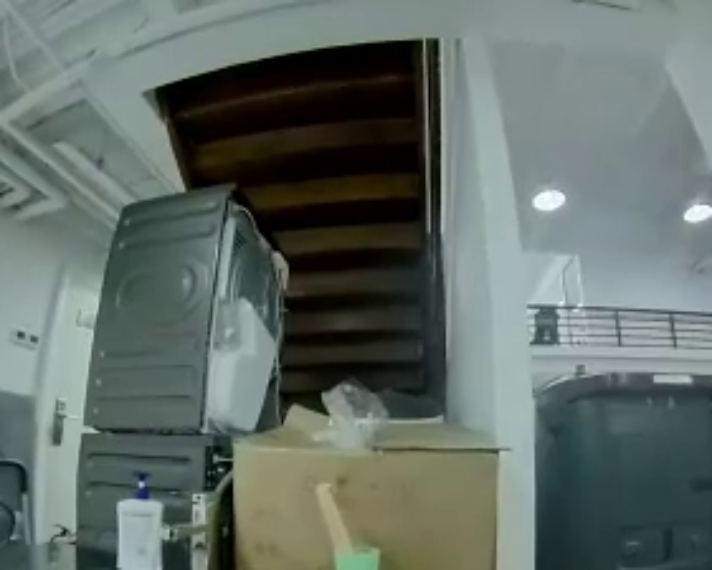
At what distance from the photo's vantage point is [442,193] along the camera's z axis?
2.39 m

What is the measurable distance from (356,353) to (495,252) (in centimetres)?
174.8

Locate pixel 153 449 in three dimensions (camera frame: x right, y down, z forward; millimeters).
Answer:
(-615, 451, 999)

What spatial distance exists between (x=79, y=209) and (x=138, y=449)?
224.0 cm

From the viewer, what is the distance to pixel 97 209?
2.48 meters

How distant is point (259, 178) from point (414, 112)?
2.841ft

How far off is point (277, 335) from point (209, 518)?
987 mm

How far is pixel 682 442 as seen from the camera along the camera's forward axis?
2.650 feet

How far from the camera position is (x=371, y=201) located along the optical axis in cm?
208.0

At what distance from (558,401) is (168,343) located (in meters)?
1.21

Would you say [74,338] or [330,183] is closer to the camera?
[330,183]

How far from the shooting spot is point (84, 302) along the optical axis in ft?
9.13

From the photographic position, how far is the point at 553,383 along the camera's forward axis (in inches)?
42.14

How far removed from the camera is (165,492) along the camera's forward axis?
932 mm

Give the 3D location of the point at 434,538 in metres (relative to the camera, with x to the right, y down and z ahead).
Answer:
(0.140, 0.444, 0.570)

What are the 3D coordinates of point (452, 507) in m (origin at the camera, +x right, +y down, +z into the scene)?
(0.172, 0.388, 0.584)

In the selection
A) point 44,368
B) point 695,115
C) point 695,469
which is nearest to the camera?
point 695,469

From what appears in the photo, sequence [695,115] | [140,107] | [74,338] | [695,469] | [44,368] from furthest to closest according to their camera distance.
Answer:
[74,338] > [44,368] > [140,107] > [695,115] > [695,469]

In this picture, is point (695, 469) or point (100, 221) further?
point (100, 221)

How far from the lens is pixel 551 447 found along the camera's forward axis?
39.98 inches

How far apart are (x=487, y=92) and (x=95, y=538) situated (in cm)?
195.6

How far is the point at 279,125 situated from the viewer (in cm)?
203.0

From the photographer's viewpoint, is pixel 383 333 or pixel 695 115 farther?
pixel 383 333
